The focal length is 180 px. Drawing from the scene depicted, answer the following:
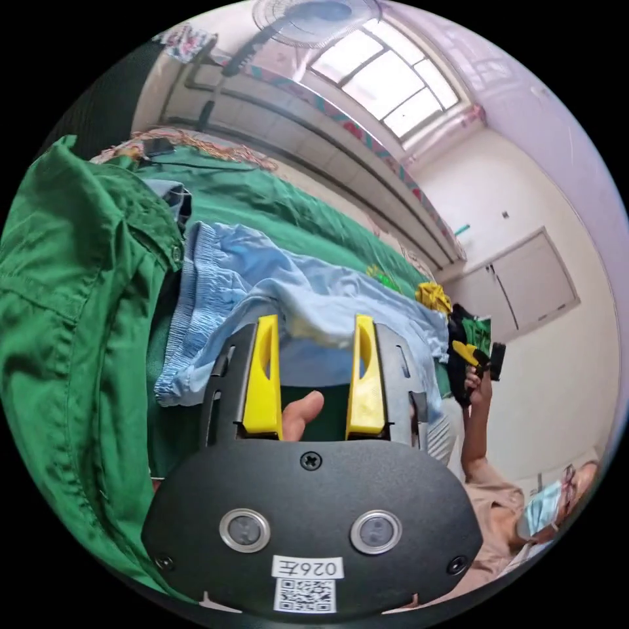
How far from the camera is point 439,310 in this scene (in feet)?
3.84

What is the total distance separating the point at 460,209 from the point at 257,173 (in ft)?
13.53

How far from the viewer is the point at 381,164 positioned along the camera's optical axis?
53.01 inches

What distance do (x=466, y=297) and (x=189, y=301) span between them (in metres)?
4.04

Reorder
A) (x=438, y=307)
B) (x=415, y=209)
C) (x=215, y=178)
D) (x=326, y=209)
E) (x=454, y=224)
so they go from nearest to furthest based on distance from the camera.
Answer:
(x=215, y=178) < (x=326, y=209) < (x=438, y=307) < (x=415, y=209) < (x=454, y=224)

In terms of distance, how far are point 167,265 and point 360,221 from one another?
1173 millimetres

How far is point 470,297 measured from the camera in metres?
2.77

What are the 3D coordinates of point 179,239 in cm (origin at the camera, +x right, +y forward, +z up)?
(-20.6, 21.6, 12.2)

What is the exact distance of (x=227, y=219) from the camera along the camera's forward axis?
0.49 meters

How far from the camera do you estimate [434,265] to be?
121.55 inches

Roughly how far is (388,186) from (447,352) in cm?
174.7

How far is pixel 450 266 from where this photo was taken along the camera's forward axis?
10.005ft

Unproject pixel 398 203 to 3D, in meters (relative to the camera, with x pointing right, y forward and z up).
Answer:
(0.971, 1.811, 1.392)

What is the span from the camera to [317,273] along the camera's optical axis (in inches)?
22.02

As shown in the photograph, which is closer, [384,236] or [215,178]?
[215,178]

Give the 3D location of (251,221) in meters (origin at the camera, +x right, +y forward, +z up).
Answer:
(-0.219, 0.549, 0.336)

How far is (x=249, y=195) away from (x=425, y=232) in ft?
8.65

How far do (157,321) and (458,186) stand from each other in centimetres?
494.3

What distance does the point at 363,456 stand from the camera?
4.8 cm

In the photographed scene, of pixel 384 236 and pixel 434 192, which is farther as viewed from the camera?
pixel 434 192

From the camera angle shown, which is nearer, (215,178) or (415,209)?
(215,178)

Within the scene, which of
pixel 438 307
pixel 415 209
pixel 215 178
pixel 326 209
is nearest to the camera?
pixel 215 178

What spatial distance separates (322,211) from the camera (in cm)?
80.6
